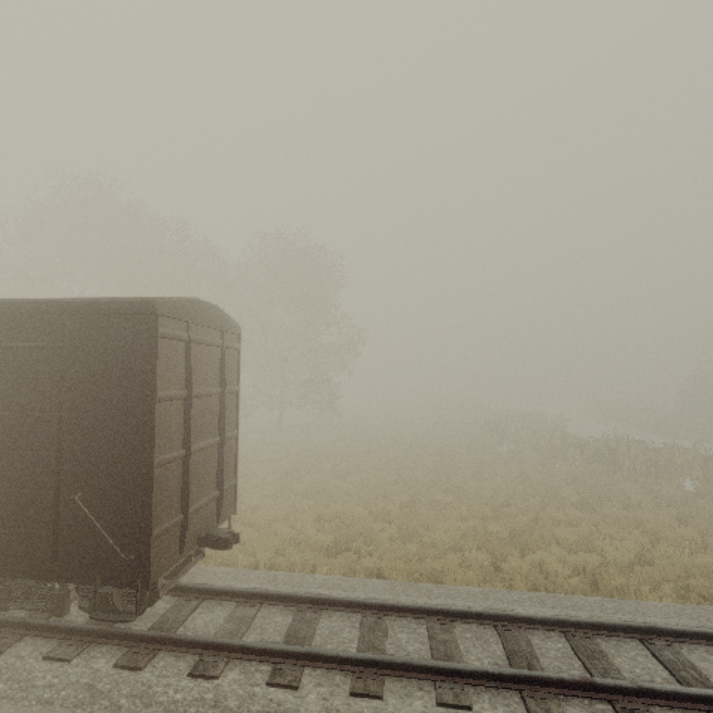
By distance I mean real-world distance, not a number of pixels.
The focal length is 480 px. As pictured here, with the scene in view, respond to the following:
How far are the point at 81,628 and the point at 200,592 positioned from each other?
1.94m

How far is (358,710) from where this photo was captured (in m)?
5.66

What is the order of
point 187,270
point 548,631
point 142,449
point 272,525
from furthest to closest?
point 187,270, point 272,525, point 548,631, point 142,449

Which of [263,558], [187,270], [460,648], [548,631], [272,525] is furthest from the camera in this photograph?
[187,270]

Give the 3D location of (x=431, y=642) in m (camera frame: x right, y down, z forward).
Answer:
(1.06, 4.13, 7.07)

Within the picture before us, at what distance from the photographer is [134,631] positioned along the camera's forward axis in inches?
259

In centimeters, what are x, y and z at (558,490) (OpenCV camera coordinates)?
(760, 509, 1889)

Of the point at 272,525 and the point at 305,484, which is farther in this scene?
the point at 305,484

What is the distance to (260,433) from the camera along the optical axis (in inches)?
1253

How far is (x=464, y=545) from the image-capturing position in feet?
39.8

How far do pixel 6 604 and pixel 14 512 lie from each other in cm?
173

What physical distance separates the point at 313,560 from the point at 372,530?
1.96m

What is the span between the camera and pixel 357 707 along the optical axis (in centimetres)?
570

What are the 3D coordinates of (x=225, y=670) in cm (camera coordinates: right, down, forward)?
(-173, 412, 622)

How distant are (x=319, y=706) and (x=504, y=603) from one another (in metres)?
4.42

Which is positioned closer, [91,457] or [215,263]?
[91,457]

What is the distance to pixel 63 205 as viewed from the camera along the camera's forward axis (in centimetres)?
2769

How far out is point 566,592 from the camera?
10.1 meters

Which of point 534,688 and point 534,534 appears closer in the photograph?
point 534,688

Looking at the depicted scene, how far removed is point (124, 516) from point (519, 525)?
35.4 feet

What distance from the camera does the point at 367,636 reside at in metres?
7.14

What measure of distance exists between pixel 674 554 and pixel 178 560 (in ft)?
38.2
